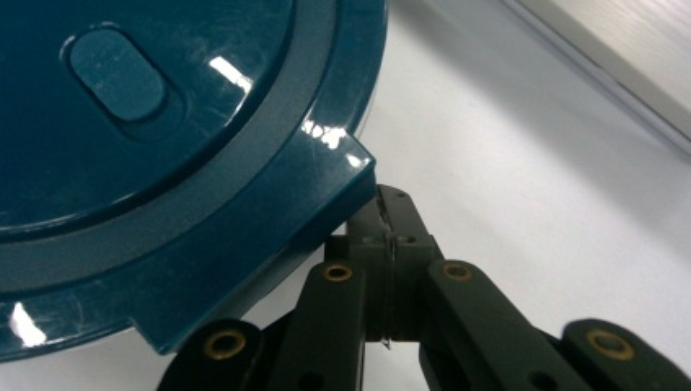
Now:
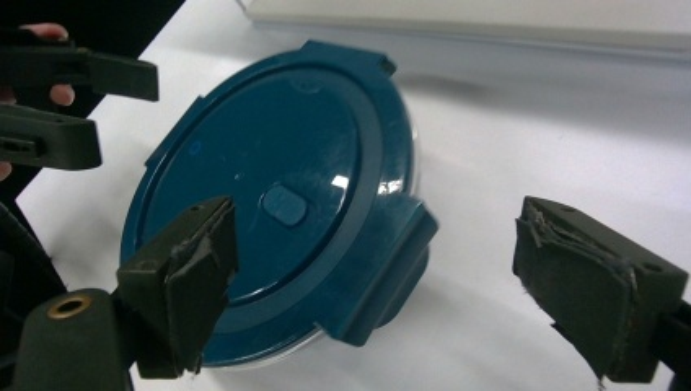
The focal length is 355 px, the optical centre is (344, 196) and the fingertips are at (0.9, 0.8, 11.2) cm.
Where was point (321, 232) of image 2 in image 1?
[183, 152]
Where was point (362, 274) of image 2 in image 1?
[243, 252]
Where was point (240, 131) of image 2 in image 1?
out of view
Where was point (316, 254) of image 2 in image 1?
[164, 189]
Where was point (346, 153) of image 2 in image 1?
[267, 25]
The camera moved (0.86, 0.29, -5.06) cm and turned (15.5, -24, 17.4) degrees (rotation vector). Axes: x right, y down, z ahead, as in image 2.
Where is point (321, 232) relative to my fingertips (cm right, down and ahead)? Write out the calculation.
Same point in image 1: (183, 152)
Lens distortion: small
With the camera's turn undone = (183, 152) rotated by (-15.5, 24, -17.4) degrees = (348, 273)
Shift in y = 273 - 232 = 41 px
Pixels from centre = 273 - 196 = 77 px
Depth = (focal length · move down - pixels from centre · move ahead) / shift = (355 · 0.29 - 77 · (-5.06)) / 41 = (102.95 - (-389.62)) / 41 = 492.57 / 41 = 12.0 cm
Right of the camera = (x - centre x) · depth / focal length = (321 - 344) · 12.0 / 355 = -0.8 cm
Down from the camera = (y - centre y) · depth / focal length = (232 - 196) · 12.0 / 355 = 1.2 cm
From the fingertips = (right, down, depth) - fingertips = (-0.8, 1.2, 12.0) - (0.9, 0.8, 11.2) = (-1.7, 0.4, 0.8) cm
Would the fingertips close on that exact spot? maybe
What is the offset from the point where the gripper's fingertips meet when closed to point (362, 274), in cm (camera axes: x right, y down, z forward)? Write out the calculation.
Same point in image 1: (243, 252)
Lens distortion: small
With the camera's turn undone = (243, 252) rotated by (-15.5, 24, -17.4) degrees = (430, 362)
Shift in y = 362 - 274 = 88 px
Pixels from centre = 362 - 196 = 166 px
Depth = (focal length · move down - pixels from centre · move ahead) / shift = (355 · 0.29 - 166 · (-5.06)) / 88 = (102.95 - (-839.96)) / 88 = 942.91 / 88 = 10.7 cm
Right of the camera = (x - centre x) · depth / focal length = (362 - 344) · 10.7 / 355 = 0.5 cm
Down from the camera = (y - centre y) · depth / focal length = (274 - 196) · 10.7 / 355 = 2.4 cm
From the fingertips = (right, down, depth) - fingertips = (0.5, 2.4, 10.7) - (0.9, 0.8, 11.2) = (-0.4, 1.6, -0.5) cm
Would the fingertips close on that exact spot? maybe
